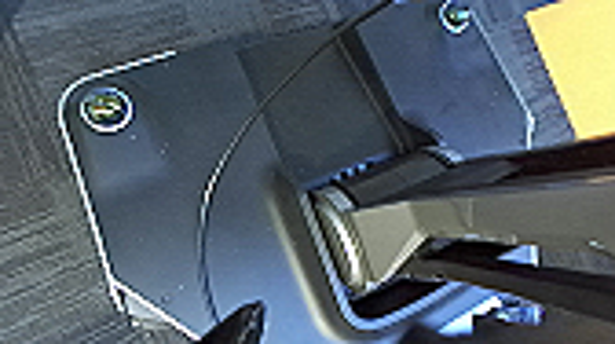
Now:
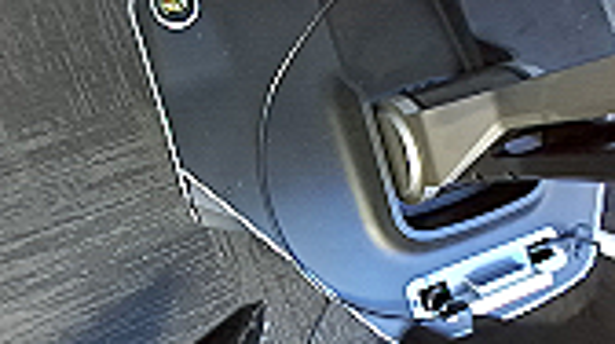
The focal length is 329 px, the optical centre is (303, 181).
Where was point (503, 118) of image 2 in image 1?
[422, 228]
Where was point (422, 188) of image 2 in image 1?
[364, 282]
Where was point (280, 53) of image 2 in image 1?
[218, 148]
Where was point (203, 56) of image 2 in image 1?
[136, 157]
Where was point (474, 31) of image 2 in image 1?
[401, 114]
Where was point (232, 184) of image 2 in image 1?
[171, 289]
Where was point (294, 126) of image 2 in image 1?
[235, 221]
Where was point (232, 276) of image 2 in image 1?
out of view
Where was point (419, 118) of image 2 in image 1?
[351, 219]
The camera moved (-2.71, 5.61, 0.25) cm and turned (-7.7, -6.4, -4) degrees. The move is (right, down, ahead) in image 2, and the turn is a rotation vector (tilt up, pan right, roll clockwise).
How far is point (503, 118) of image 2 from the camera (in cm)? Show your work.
Match in image 1: (422, 228)
Lens distortion: small
Corrected for the turn = (422, 228) rotated by (7.7, 6.4, 4) degrees = (462, 194)
Shift in y = 194 - 118 = 76 px
Pixels from centre = 194 - 181 = 13 px
Depth = (focal length * move down - pixels from centre * move ahead) / shift = (329 * 5.61 - 13 * 0.25) / 76 = (1845.69 - 3.25) / 76 = 1842.44 / 76 = 24.2 cm
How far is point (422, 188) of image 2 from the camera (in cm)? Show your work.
Match in image 1: (364, 282)
Lens distortion: small
Corrected for the turn = (364, 282) rotated by (7.7, 6.4, 4) degrees = (395, 242)
Shift in y = 242 - 188 = 54 px
Pixels from centre = 242 - 181 = 61 px
Depth = (focal length * move down - pixels from centre * move ahead) / shift = (329 * 5.61 - 61 * 0.25) / 54 = (1845.69 - 15.25) / 54 = 1830.44 / 54 = 33.9 cm
